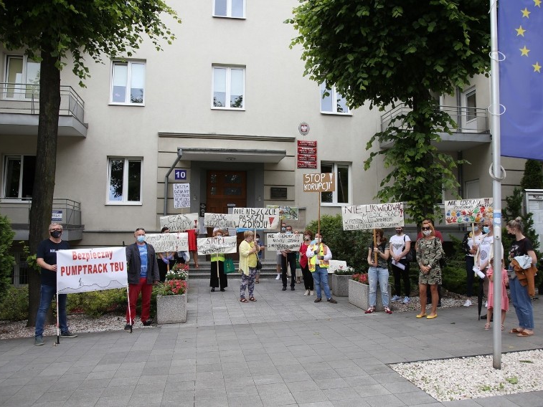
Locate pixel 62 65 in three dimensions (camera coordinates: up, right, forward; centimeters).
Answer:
(274, -416, 847)

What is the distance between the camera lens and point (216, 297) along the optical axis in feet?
38.0

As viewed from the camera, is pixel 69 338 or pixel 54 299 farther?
pixel 54 299

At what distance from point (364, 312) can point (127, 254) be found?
533 centimetres

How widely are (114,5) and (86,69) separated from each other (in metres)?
2.02

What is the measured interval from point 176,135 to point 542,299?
1305cm

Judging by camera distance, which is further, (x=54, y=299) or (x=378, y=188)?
(x=378, y=188)

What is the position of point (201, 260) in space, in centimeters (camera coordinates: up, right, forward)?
(-217, -268, 1620)

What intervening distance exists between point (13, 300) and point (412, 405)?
9.02 meters

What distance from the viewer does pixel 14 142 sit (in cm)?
1559

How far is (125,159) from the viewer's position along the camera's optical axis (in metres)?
16.4

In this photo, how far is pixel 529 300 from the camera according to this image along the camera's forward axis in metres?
7.14

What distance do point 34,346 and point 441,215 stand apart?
9695mm

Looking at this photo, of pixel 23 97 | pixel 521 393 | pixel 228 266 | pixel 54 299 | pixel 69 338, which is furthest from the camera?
pixel 23 97

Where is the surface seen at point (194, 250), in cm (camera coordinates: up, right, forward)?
(-159, -262, 1441)

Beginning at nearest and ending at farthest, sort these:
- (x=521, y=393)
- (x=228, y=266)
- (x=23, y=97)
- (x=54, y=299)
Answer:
1. (x=521, y=393)
2. (x=54, y=299)
3. (x=228, y=266)
4. (x=23, y=97)

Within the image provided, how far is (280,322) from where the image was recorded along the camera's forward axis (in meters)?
8.80

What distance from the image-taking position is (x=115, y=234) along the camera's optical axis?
15.9m

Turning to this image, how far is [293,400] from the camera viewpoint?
4.75 metres

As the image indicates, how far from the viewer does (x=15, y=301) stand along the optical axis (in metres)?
9.70

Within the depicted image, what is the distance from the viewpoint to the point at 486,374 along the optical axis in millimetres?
5390

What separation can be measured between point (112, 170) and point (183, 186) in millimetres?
3907

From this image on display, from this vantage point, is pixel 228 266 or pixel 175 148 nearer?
pixel 228 266
